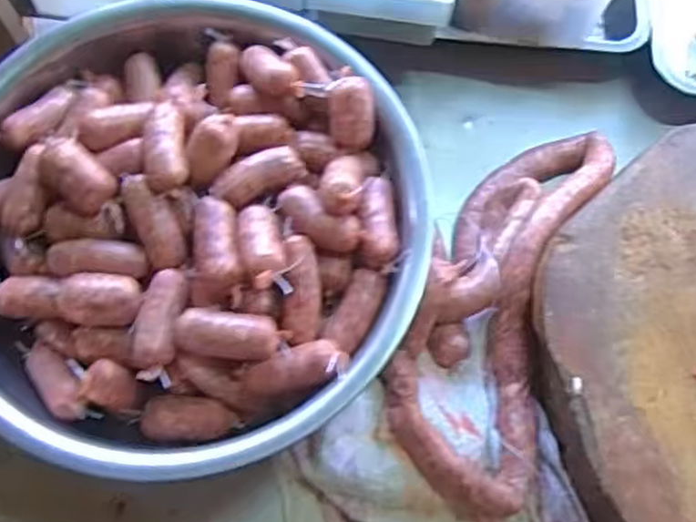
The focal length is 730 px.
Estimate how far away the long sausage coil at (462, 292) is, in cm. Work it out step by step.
Edges: (588, 133), (483, 521)
Real size ≈ 34.2 cm
Size in the image = √((588 - 483)² + (521 - 133)²) = 402 px
Distance = focal length · real size / size in the image = 730 · 34.2 / 402 = 62.1 cm
